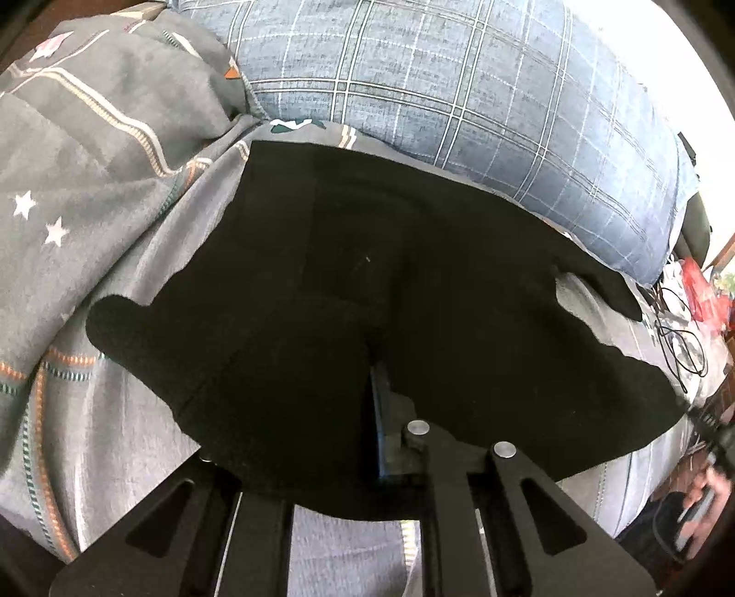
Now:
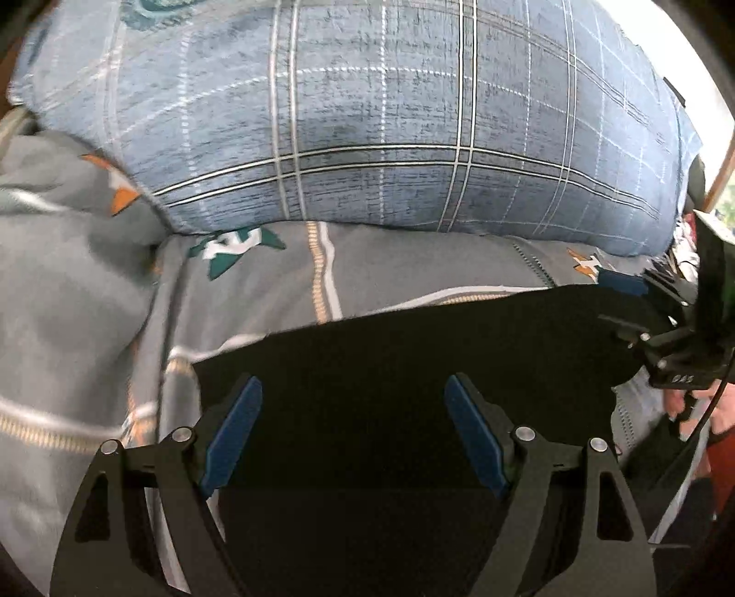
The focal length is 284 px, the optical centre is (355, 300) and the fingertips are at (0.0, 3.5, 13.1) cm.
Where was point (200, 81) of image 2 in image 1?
[305, 26]
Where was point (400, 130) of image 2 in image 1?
[416, 84]
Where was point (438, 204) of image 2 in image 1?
[435, 142]
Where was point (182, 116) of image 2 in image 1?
[287, 41]
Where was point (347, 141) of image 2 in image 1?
[382, 82]
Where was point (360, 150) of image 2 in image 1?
[388, 90]
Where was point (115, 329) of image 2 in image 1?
[203, 125]
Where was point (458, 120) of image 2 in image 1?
[457, 88]
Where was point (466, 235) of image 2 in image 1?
[453, 172]
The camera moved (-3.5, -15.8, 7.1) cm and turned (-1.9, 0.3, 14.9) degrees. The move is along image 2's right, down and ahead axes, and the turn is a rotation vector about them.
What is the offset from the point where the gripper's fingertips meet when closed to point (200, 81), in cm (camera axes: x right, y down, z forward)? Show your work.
Same point in image 1: (305, 26)
Lens distortion: too large to triangulate
Estimated depth ~ 14.2 cm
Right of the camera ~ -11.7 cm
Down from the camera ~ -16.6 cm
From the fingertips = (right, down, depth) - fingertips = (-11.7, -16.6, 14.2) - (0.0, 3.5, 13.1) = (-11.7, -20.1, 1.1) cm
Between the fingers? no
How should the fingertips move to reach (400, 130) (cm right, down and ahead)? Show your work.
Same point in image 1: (416, 84)
Lens distortion: too large to triangulate
Estimated depth ~ 20.1 cm
Right of the camera ~ 3.7 cm
Down from the camera ~ -14.0 cm
From the fingertips = (right, down, depth) - fingertips = (3.7, -14.0, 20.1) - (0.0, 3.5, 13.1) = (3.7, -17.5, 7.0) cm
Between the fingers? no
